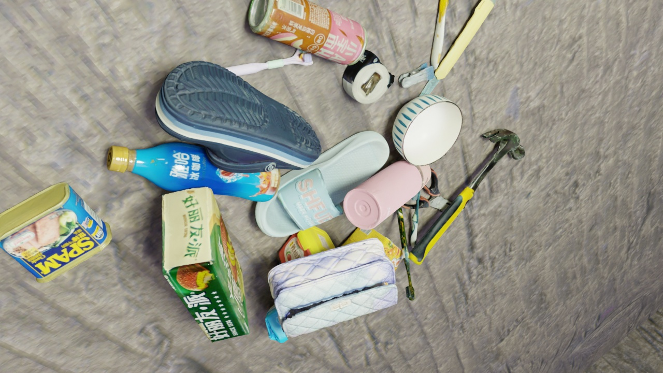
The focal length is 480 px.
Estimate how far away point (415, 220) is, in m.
0.920
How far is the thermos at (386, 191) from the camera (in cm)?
77.2
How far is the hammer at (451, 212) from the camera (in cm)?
94.6
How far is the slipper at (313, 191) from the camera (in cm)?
74.6
